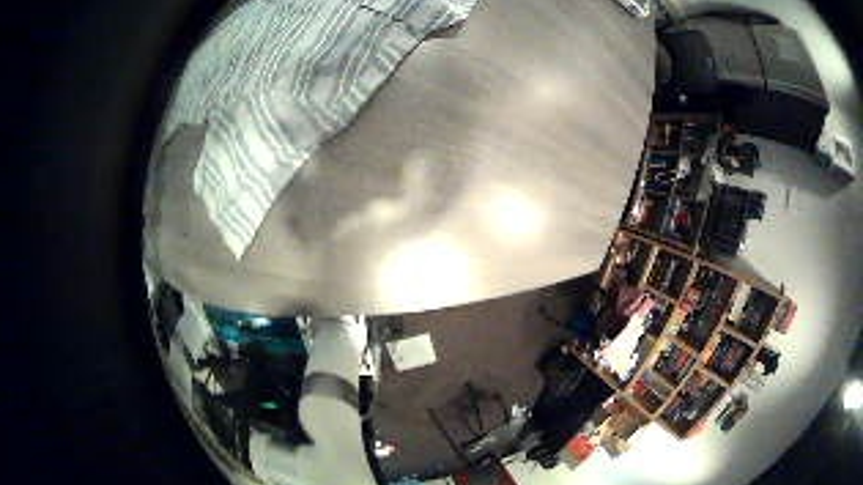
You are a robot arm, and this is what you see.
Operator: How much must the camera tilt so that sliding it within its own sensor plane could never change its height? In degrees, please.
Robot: Around 21°.
